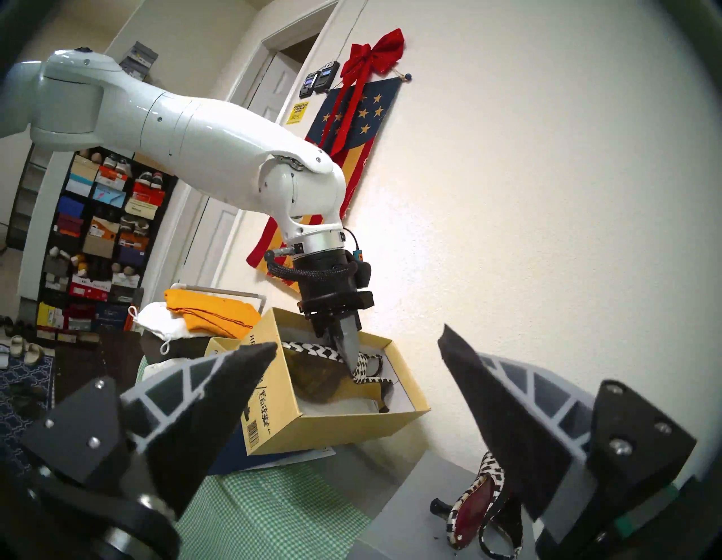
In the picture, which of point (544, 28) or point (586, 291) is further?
point (544, 28)

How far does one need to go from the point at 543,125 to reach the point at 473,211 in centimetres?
23.6

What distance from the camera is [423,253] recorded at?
0.61 metres

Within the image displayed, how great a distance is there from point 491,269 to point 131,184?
2204mm

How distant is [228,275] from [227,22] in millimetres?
2271

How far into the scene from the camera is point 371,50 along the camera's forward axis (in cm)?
86.9

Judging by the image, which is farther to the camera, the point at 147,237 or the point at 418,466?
the point at 147,237

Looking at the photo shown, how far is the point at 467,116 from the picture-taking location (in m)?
0.62

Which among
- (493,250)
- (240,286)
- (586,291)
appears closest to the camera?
(586,291)

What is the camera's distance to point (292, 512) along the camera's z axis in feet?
1.09

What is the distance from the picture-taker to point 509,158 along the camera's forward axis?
54.3 cm

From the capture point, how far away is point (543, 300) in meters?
0.45

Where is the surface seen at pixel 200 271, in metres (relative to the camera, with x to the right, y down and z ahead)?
(-1.079, -0.022, 1.814)

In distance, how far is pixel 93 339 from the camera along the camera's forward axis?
1669 mm

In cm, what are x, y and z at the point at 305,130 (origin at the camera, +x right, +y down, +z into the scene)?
(-20.3, -56.3, 104.3)

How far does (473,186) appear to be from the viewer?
0.58 m

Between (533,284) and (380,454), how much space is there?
1.504ft
